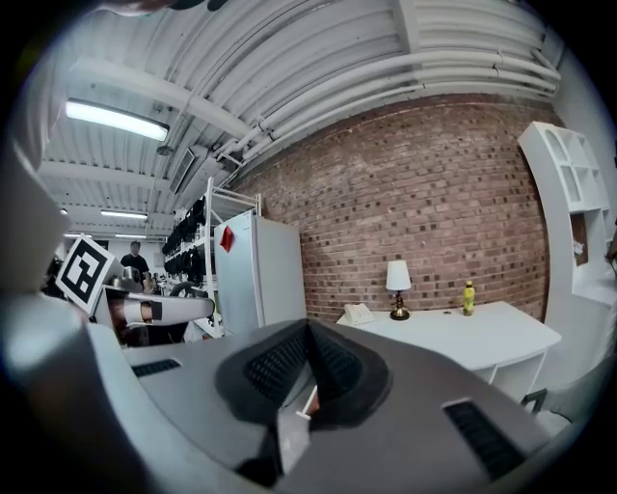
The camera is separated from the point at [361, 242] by 109.7cm.
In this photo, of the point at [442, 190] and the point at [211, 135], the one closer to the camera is the point at [442, 190].
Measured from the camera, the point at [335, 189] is 122.1cm away.
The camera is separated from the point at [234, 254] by 90.3cm.
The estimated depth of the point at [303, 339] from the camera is 9.6cm.
